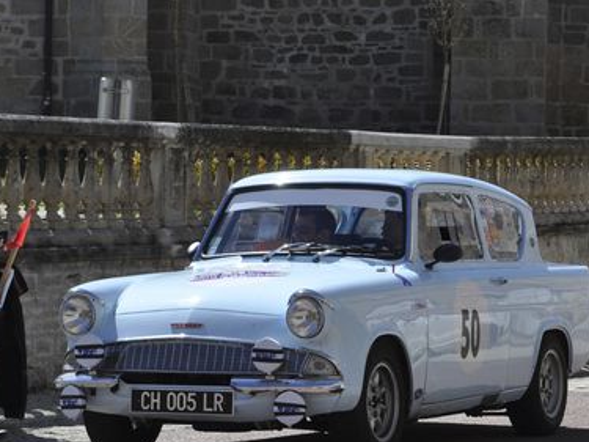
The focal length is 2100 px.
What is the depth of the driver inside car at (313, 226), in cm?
1137.5
